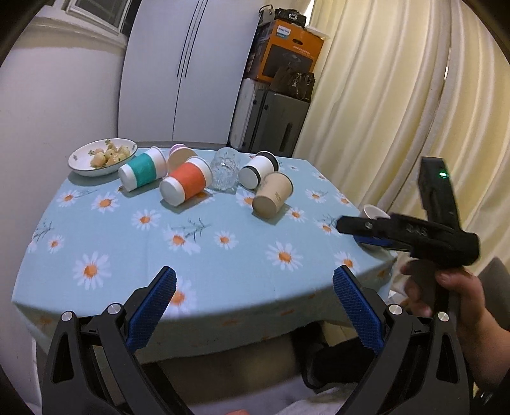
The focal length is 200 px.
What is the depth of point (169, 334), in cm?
21.8
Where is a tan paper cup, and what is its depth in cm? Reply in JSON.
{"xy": [277, 188], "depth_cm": 38.3}
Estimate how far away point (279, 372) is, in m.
0.48
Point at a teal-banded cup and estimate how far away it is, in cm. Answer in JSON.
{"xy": [149, 166], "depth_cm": 34.4}
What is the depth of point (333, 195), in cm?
56.1
